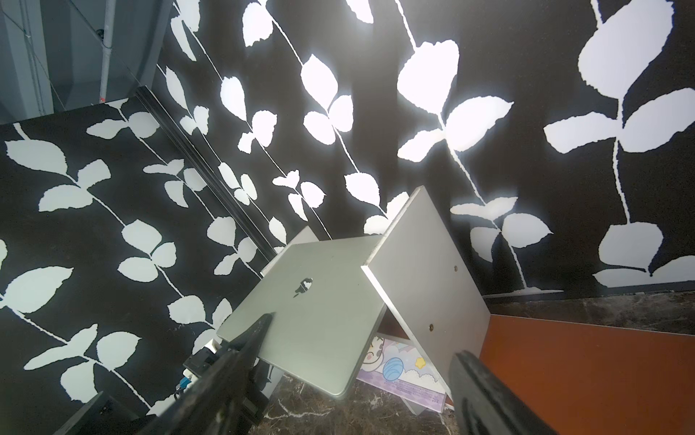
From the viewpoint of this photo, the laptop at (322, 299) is 32.4 centimeters away.
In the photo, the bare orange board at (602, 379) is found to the right of the gripper.
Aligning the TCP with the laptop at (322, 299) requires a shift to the left.
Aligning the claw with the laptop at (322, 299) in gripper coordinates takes 3.1 centimeters to the left and 14.2 centimeters down.
